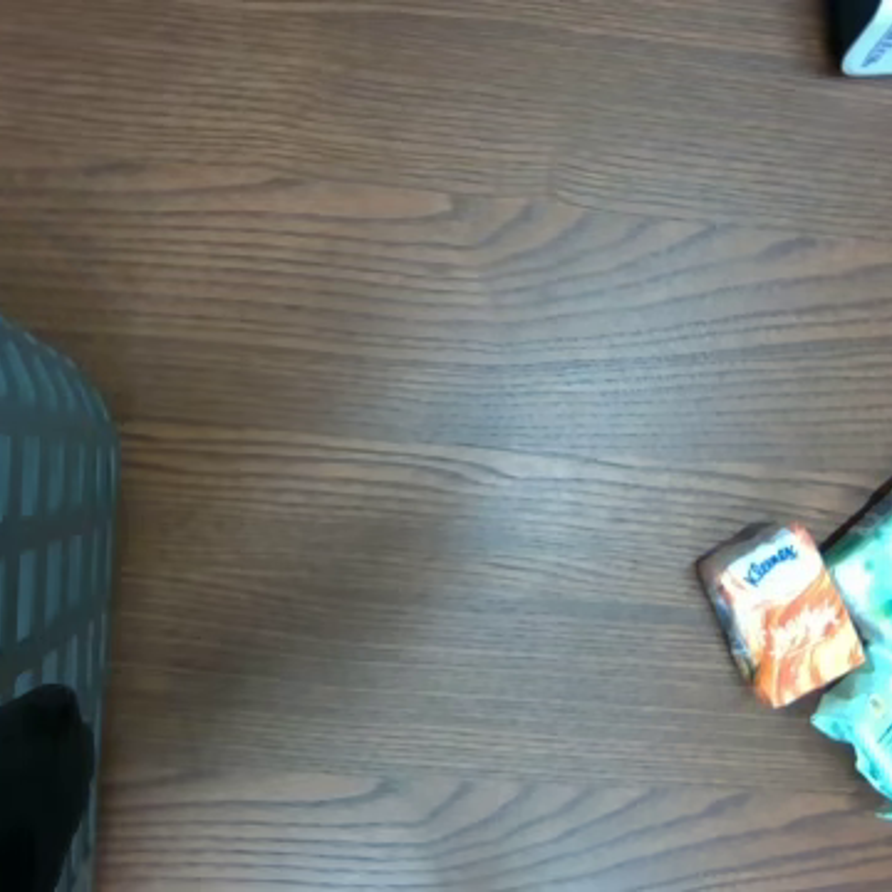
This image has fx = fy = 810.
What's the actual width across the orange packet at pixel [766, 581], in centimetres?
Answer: Approximately 5.6 cm.
